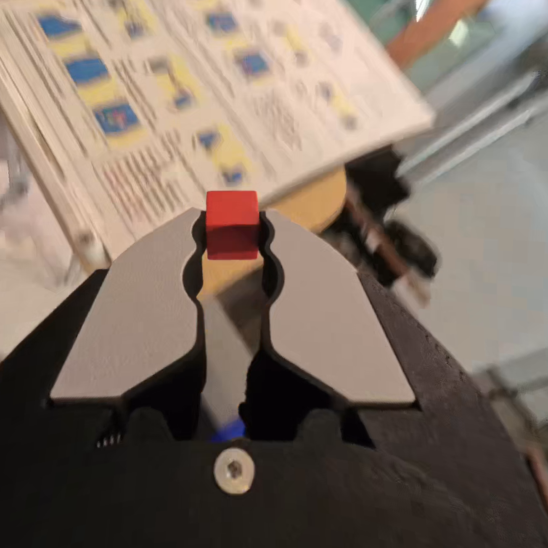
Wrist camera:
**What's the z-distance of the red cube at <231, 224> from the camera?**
12.1 cm

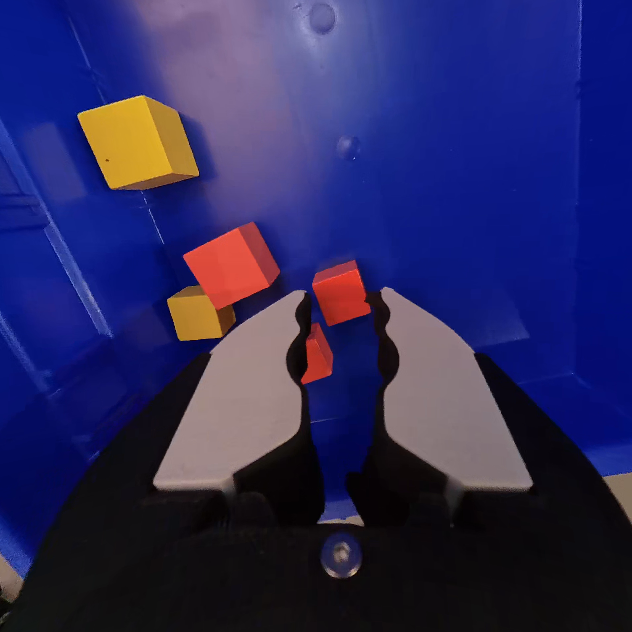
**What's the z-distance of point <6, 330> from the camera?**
9.6 cm

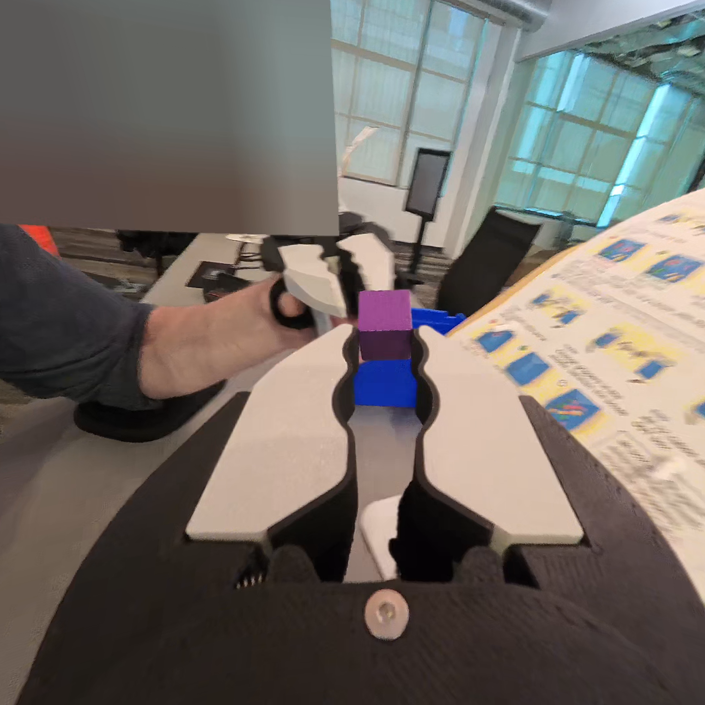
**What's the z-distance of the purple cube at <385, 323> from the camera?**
13.6 cm

